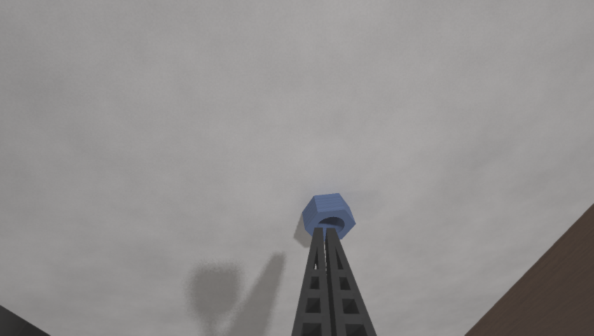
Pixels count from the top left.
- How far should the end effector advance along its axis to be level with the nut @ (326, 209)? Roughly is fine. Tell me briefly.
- It's 4 cm.
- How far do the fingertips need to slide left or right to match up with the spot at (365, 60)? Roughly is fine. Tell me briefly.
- Just about 2 cm to the right.
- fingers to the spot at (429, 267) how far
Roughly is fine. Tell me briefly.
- 20 cm, roughly.
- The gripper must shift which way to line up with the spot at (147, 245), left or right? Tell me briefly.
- I'm going with left.
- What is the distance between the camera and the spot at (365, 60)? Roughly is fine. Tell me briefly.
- It's roughly 12 cm from the lens.
